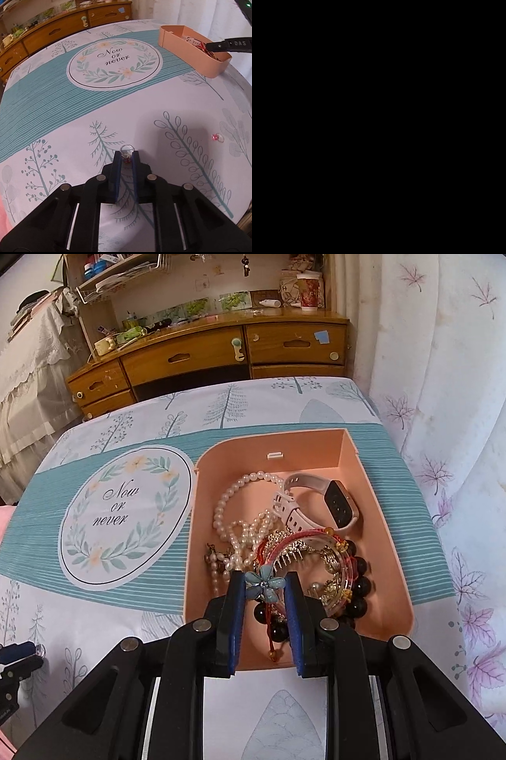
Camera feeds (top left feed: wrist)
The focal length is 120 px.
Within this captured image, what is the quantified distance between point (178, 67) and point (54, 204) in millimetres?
267

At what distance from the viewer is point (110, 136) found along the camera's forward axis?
0.143m

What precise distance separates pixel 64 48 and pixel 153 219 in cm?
42.9

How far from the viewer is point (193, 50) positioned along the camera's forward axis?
0.565 feet

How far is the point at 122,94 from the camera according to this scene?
171mm

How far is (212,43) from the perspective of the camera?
14.3 cm

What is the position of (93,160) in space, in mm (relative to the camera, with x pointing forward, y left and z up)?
(131, 38, -40)

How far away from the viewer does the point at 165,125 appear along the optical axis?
0.484 ft

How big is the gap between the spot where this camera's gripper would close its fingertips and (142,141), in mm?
23

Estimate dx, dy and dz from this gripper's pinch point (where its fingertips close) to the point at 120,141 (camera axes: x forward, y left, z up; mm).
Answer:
(9, 7, 12)

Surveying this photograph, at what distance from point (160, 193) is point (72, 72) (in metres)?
0.241

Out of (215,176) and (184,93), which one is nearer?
(215,176)

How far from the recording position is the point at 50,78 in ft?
0.663

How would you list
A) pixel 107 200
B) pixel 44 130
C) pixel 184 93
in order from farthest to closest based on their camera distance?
pixel 184 93 > pixel 44 130 > pixel 107 200

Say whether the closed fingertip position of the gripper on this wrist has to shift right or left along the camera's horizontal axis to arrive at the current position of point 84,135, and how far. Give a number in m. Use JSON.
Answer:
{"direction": "left", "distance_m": 0.053}

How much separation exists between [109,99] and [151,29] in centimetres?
33.8

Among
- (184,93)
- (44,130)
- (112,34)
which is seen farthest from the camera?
(112,34)

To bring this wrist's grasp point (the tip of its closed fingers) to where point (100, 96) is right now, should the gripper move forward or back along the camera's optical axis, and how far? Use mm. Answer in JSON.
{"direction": "forward", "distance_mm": 40}

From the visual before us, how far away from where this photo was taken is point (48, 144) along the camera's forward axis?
0.141 metres

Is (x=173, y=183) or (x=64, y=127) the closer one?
(x=173, y=183)

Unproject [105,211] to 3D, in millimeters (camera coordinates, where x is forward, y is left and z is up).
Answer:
(105, 23, -94)

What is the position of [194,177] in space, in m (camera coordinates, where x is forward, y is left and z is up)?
(0.116, -0.082, -0.063)

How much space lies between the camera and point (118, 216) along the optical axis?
10.2cm

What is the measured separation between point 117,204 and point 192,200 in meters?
0.084

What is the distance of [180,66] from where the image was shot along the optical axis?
0.201 m

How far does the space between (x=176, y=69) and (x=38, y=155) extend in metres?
0.277

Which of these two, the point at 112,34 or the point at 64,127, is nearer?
the point at 64,127
